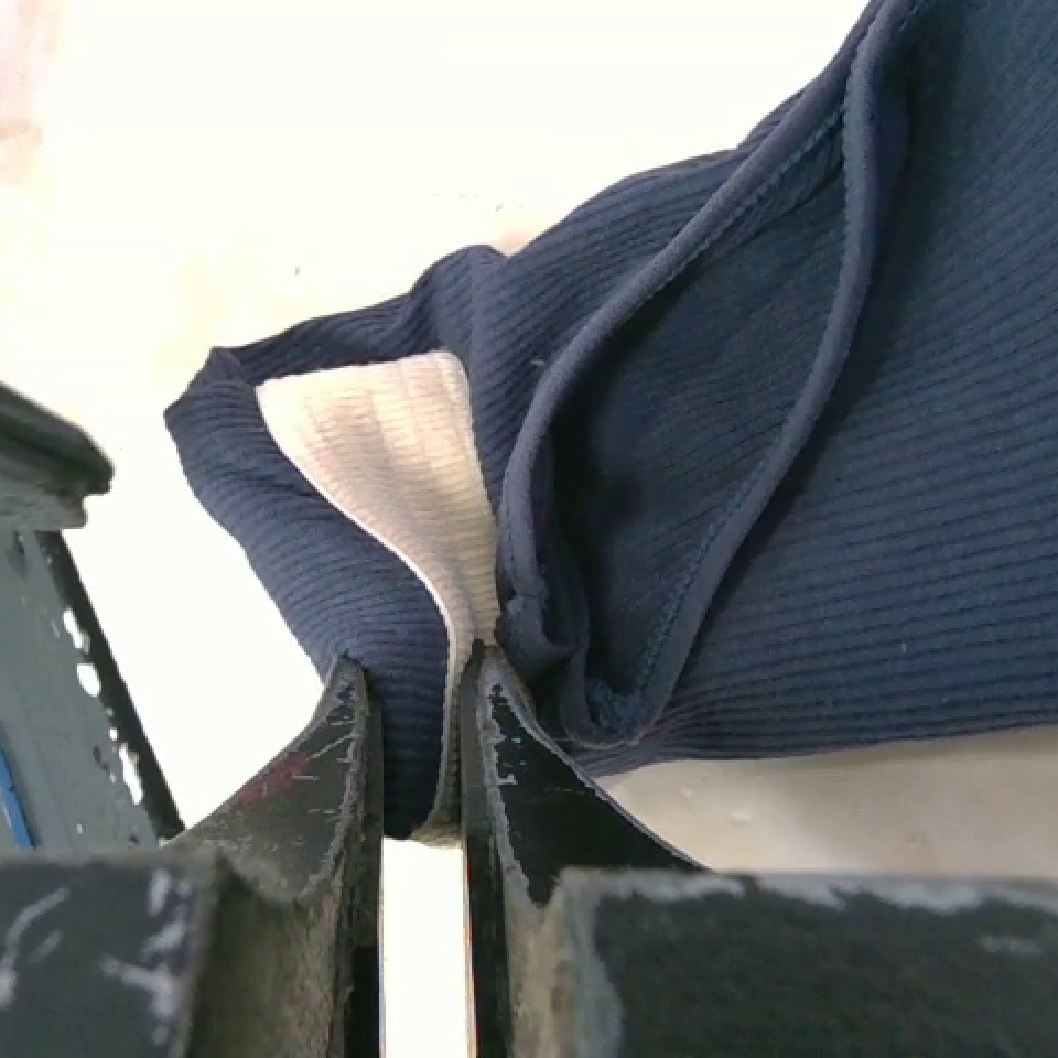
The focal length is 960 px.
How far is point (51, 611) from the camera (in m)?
0.28
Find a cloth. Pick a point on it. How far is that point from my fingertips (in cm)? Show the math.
Where the fingertips would meet: pixel (438, 667), depth ≈ 14.9 cm
Cloth: pixel (933, 375), depth ≈ 11.7 cm
Forward = object depth − fingertip depth = 11.7 − 14.9 = -3.2 cm
Right of the fingertips ≈ 6.2 cm
Down from the fingertips ≈ -4.0 cm
Distance = √(forward² + right² + down²) = √((-3.2)² + 6.2² + (-4.0)²) = 8.0 cm
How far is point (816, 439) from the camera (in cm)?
12.5
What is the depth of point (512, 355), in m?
0.14
